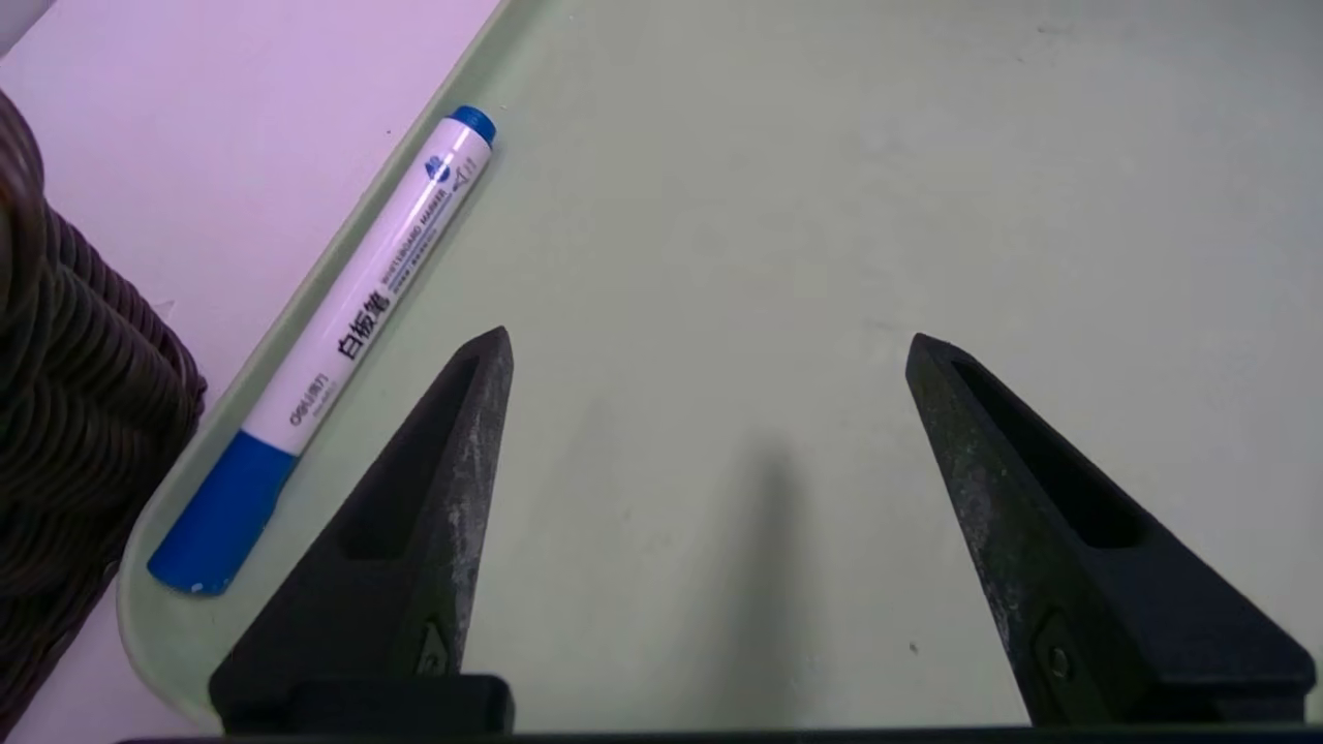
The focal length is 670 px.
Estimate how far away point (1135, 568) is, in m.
0.072
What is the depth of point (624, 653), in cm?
15.8
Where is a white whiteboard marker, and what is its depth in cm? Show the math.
Pixel: (352, 331)
Endpoints: (177, 590), (488, 117)
Size in pixels = sqrt((488 - 177)^2 + (590 - 117)^2) = 566 px
True size: about 14.9 cm
Distance = focal length * true size / size in pixels = 670 * 14.9 / 566 = 17.6 cm
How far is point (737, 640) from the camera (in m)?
0.156
